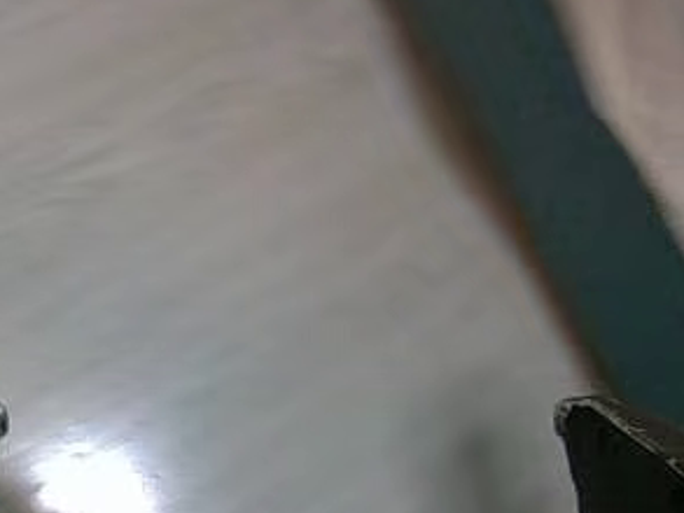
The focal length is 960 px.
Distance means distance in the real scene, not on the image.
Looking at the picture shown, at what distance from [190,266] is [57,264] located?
9.2 cm

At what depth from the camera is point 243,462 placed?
25.42 inches

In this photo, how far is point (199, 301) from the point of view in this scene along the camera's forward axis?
0.66 meters

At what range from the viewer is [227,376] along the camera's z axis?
651mm

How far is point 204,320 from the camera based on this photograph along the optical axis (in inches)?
25.75

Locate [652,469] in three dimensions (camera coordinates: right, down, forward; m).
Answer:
(0.029, 0.021, 0.094)

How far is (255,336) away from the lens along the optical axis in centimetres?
66.6

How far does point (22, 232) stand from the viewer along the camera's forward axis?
0.62 metres

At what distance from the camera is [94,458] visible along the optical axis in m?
0.61

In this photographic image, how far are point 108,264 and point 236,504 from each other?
18.6 centimetres

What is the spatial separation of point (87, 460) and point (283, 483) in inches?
5.40

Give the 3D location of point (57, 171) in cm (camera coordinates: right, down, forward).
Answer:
(-19.6, -5.9, 64.1)

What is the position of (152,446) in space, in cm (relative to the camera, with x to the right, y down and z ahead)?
(-12.6, 12.7, 62.2)

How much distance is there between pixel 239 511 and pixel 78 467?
115mm

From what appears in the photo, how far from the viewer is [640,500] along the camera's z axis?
96mm

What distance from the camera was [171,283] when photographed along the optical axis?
2.136 ft

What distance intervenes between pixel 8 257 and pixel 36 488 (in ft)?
0.50
